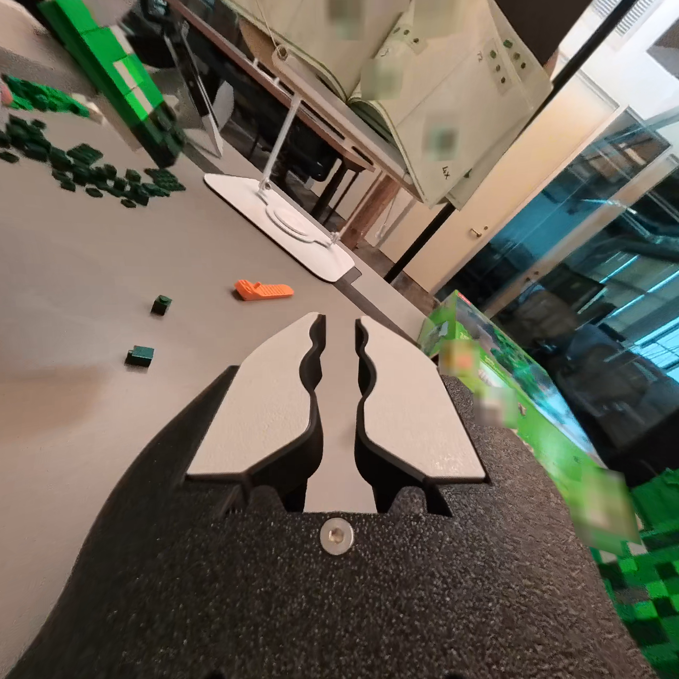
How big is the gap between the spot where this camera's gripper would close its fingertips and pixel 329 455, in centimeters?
10.6

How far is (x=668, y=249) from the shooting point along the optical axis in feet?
13.123

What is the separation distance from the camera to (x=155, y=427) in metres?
0.145

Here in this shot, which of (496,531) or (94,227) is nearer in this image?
(496,531)

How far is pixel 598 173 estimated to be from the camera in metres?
2.987

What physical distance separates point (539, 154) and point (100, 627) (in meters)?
4.081

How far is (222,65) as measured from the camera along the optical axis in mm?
1555

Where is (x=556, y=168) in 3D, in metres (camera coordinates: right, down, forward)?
(2.253, -1.775, 2.958)

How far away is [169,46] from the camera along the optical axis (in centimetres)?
38.3

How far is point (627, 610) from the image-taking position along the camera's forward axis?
0.145 meters

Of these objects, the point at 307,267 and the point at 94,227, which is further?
the point at 307,267

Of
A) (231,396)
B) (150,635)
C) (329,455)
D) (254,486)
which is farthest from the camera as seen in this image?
(329,455)

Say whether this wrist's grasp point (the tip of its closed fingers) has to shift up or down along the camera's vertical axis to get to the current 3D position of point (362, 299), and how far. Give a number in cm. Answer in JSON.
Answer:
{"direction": "up", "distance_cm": 5.1}

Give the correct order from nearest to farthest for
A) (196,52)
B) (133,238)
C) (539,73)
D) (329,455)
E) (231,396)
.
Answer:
(231,396)
(329,455)
(133,238)
(539,73)
(196,52)

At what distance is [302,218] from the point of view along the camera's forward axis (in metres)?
0.503

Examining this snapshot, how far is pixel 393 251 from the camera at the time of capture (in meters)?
3.790

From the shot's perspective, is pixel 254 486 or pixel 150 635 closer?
pixel 150 635

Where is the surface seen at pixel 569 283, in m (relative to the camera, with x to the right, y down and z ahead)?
(2.865, -0.699, 3.554)

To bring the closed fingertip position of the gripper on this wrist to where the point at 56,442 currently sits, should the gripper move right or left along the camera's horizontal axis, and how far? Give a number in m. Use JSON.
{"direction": "left", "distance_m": 0.119}

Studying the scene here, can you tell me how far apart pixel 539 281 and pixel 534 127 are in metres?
1.584

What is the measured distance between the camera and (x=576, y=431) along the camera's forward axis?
34.2 cm

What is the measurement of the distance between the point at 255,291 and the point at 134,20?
1.427 feet

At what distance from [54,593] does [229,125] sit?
4365 millimetres

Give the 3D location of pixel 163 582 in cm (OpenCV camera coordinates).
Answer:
(-2.7, 3.7, 4.4)

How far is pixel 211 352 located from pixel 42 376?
3.25 inches

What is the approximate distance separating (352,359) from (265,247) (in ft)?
0.596

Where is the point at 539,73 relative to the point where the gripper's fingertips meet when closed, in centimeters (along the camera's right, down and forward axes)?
(24.2, -31.2, 20.1)
